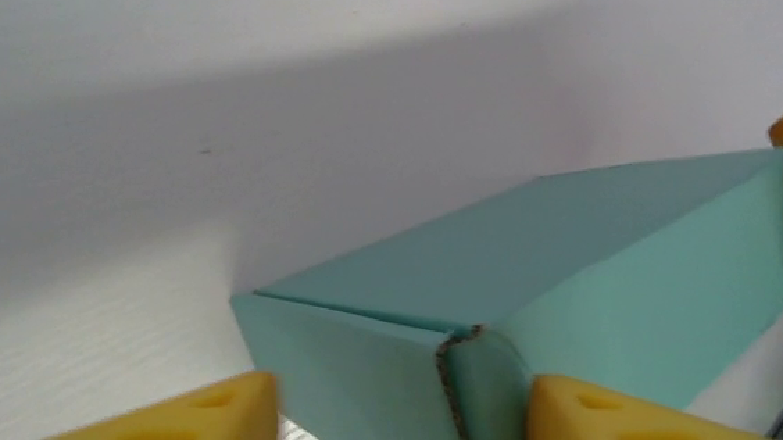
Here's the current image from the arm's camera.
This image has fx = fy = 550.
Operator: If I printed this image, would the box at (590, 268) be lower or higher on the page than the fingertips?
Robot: Higher.
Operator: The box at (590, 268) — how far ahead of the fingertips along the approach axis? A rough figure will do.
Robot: 2 cm.
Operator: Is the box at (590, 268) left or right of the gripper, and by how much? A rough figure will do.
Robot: Right 3 cm.
